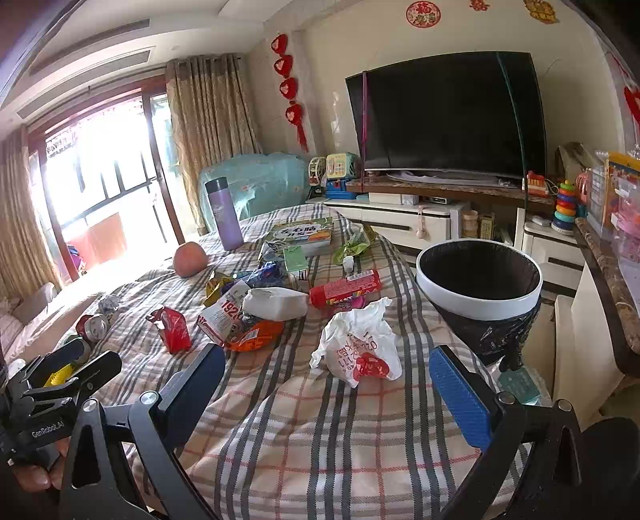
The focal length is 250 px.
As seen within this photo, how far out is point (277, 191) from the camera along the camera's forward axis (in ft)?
5.926

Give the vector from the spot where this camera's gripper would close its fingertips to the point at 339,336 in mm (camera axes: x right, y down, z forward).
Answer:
(11, 15, 72)

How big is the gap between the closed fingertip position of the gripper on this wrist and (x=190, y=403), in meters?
0.077

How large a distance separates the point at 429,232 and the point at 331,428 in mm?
1259

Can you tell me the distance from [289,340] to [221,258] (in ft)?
1.285

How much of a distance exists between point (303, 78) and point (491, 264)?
211.4cm

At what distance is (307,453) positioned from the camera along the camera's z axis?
0.526 ft

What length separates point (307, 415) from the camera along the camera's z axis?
196 mm

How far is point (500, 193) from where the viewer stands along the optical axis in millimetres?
898

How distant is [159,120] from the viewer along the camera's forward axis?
177.8cm

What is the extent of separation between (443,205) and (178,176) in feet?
7.839

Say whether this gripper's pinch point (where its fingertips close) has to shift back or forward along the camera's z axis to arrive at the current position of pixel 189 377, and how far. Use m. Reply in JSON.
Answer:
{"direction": "back", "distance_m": 0.053}

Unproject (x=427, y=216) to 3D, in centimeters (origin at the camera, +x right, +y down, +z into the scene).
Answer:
(54.8, -31.1, 120.8)

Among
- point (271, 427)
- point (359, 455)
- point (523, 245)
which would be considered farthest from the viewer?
point (523, 245)

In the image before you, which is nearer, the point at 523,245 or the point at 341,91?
the point at 523,245

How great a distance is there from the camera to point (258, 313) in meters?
0.262

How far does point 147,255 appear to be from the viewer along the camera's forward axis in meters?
2.982

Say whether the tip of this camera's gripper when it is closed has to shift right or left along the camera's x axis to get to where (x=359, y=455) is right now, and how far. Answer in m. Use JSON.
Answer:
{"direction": "right", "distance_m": 0.026}

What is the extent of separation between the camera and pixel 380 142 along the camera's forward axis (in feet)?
4.556

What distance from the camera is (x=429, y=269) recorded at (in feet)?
1.221

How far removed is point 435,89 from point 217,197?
4.085 ft

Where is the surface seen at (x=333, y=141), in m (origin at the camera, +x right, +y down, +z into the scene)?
(0.071, -1.136, 1.875)

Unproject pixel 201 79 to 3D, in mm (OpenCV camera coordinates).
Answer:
(-1284, -2032, 1706)

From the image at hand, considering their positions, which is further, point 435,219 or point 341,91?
point 341,91

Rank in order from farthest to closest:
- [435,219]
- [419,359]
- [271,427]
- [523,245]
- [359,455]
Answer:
[435,219] > [523,245] > [419,359] > [271,427] > [359,455]

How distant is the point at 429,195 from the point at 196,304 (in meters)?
1.206

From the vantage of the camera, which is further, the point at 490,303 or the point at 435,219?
the point at 435,219
